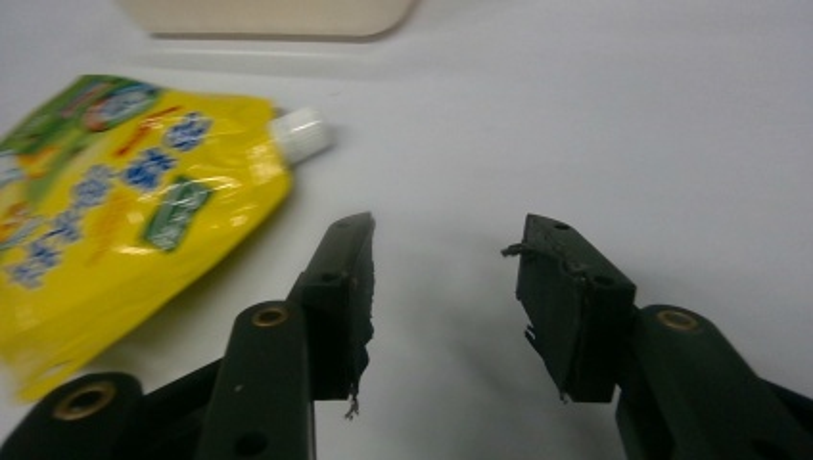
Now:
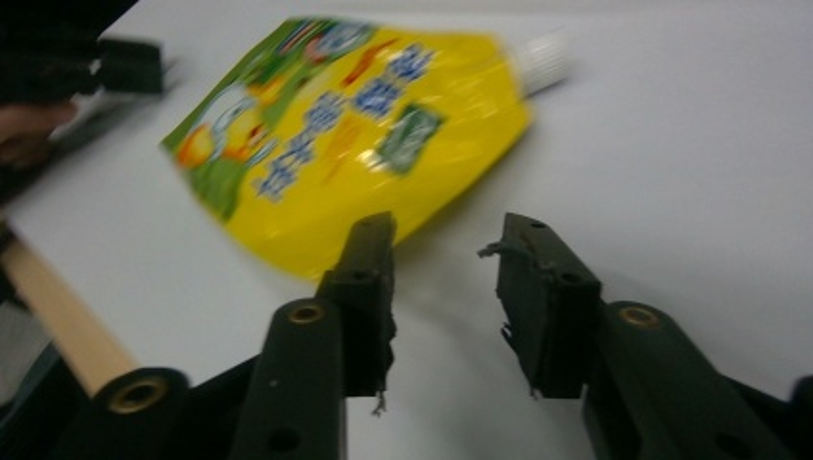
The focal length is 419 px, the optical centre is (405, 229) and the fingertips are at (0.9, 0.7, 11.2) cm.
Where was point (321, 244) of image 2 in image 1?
[78, 334]
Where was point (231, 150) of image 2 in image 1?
out of view
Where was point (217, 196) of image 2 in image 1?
out of view
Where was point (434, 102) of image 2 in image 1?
[206, 173]
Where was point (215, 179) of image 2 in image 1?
out of view
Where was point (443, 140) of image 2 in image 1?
[211, 212]
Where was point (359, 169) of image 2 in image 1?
[126, 247]
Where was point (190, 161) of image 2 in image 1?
out of view
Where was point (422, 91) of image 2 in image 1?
[195, 161]
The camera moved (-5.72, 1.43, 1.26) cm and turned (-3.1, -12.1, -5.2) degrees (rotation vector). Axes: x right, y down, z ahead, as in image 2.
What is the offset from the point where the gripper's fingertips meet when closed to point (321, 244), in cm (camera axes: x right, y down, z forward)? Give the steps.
Match in image 1: (78, 334)
Lens distortion: small
Corrected for the turn = (78, 334) rotated by (3.1, 12.1, 5.2) degrees = (198, 276)
Disparity in x = 198 - 321 = -123 px
Pixels from centre = 198 - 405 = -207 px
Depth = (focal length · move right - pixels from centre · move ahead) / disparity = (419 · (-5.72) - (-207) · 1.26) / (-123) = (-2396.68 - (-260.82)) / (-123) = -2135.86 / (-123) = 17.4 cm
Right of the camera = (x - centre x) · depth / focal length = (321 - 405) · 17.4 / 419 = -3.5 cm
Down from the camera = (y - centre y) · depth / focal length = (244 - 229) · 17.4 / 419 = 0.6 cm
From the fingertips = (right, down, depth) - fingertips = (-3.5, 0.6, 17.4) - (0.9, 0.7, 11.2) = (-4.4, -0.1, 6.2) cm
Between the fingers? no
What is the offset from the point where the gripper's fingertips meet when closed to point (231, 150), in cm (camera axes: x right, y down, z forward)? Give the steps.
Match in image 1: out of view, so can't triangulate
Depth by eye ≈ 21.2 cm
Right of the camera = (x - centre x) · depth / focal length = (231 - 405) · 21.2 / 419 = -8.8 cm
Down from the camera = (y - centre y) · depth / focal length = (150 - 229) · 21.2 / 419 = -4.0 cm
From the fingertips = (right, down, depth) - fingertips = (-8.8, -4.0, 21.2) - (0.9, 0.7, 11.2) = (-9.7, -4.7, 10.0) cm
Between the fingers? no
